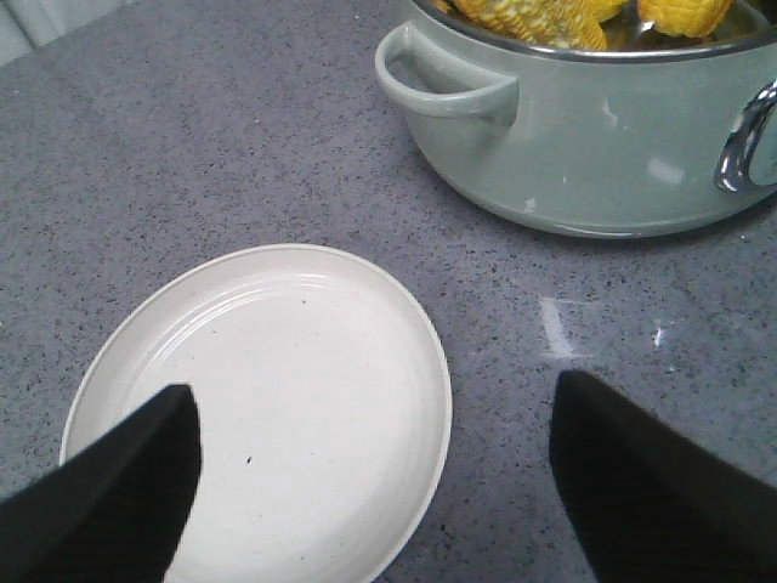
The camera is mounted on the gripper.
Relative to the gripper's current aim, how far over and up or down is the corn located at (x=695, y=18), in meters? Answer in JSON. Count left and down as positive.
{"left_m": -0.179, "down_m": -0.075}
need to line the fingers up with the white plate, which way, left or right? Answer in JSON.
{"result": "left"}
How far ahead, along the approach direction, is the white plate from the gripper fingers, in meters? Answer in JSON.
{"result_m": 0.187}
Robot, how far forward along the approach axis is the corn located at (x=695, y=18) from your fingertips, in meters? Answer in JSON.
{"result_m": 0.255}
